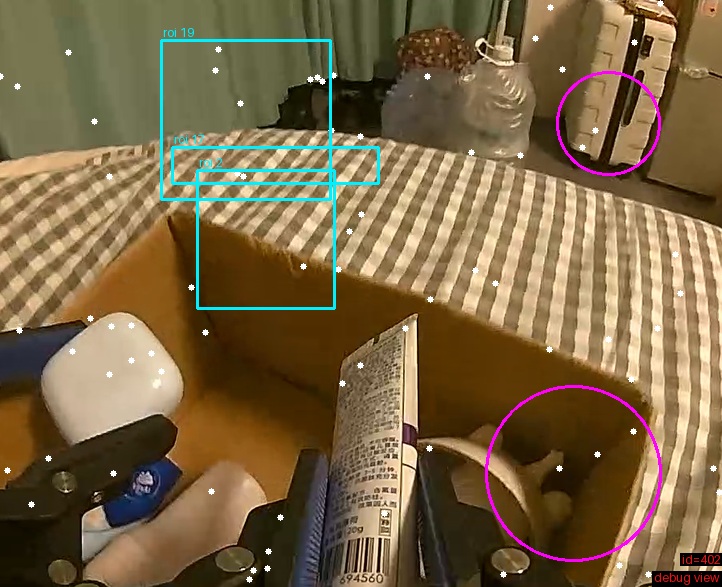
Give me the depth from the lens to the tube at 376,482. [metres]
0.105m from the camera.

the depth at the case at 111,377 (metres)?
It's about 0.145m away.

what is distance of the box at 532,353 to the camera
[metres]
Depth: 0.159m.

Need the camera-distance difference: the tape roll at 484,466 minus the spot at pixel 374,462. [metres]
I'd say 0.069m.

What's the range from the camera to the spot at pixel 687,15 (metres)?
I'd estimate 1.184m.

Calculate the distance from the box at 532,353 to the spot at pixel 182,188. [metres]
My estimate is 0.321m.

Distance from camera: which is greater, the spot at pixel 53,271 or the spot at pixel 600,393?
The spot at pixel 53,271 sits farther back.

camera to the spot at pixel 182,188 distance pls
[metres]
Depth: 0.382m.

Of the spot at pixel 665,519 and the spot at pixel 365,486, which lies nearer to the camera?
The spot at pixel 365,486 is the nearer one.

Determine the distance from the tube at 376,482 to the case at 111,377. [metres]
Around 0.095m, point to point.

